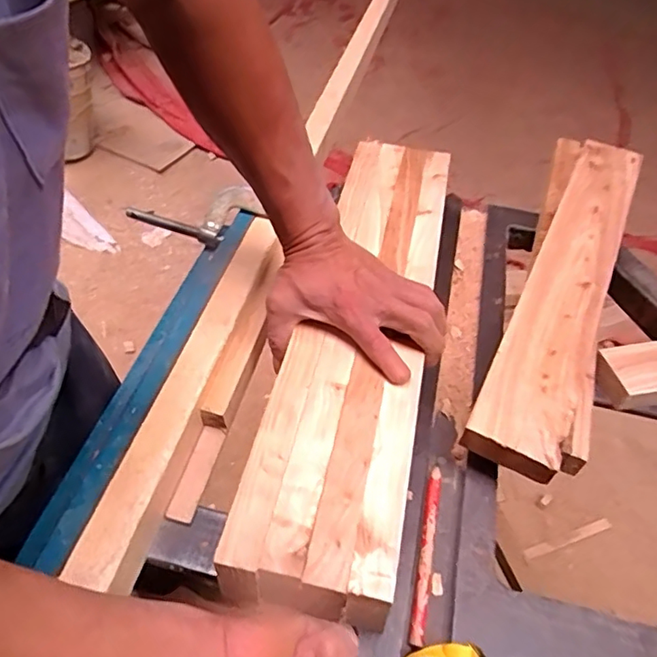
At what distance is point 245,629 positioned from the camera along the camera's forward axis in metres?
0.321

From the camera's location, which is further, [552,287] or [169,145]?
[169,145]

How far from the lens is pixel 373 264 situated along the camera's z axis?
1.601 feet

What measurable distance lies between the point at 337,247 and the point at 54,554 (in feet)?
1.040

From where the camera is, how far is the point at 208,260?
0.600 m

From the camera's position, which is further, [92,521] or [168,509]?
[168,509]

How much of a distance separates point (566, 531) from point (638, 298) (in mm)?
807

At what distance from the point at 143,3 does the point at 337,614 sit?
42.7cm

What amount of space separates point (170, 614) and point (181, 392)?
0.184 metres

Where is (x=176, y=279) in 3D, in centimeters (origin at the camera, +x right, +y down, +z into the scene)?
(-54.1, -17.6, 193.1)

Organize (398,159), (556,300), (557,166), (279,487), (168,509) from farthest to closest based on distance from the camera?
(557,166), (398,159), (556,300), (168,509), (279,487)

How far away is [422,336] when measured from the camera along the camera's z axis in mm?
449

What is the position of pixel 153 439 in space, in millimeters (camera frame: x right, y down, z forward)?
(-138, 87, 426)

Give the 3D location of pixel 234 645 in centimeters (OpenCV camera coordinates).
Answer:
(-5.4, 18.3, 31.3)

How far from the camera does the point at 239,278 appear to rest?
0.540 m

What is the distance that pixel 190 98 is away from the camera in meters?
0.415

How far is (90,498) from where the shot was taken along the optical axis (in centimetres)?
39.2

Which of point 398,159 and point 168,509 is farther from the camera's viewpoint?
point 398,159

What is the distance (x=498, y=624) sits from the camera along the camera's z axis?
0.396 metres

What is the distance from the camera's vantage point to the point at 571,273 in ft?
1.892

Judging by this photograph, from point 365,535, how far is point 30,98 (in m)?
0.315

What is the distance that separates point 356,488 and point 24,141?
29.0 cm

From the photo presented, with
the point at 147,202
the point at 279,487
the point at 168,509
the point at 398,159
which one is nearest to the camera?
the point at 279,487
